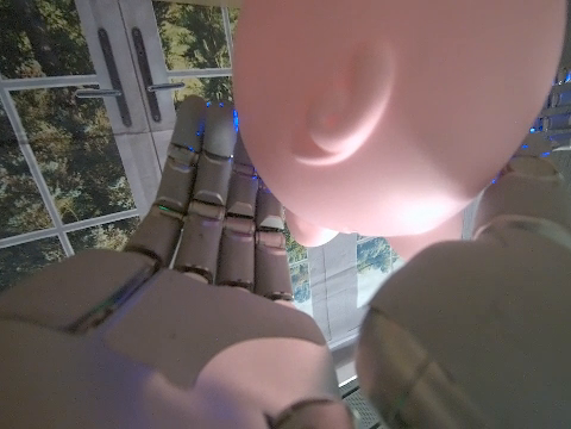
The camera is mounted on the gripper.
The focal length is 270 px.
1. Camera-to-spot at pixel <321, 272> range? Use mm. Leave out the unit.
685
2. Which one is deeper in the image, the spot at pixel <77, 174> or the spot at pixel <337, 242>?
spot at pixel <337, 242>
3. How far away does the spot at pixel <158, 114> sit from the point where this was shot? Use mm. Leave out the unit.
449
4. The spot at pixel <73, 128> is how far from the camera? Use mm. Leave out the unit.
402
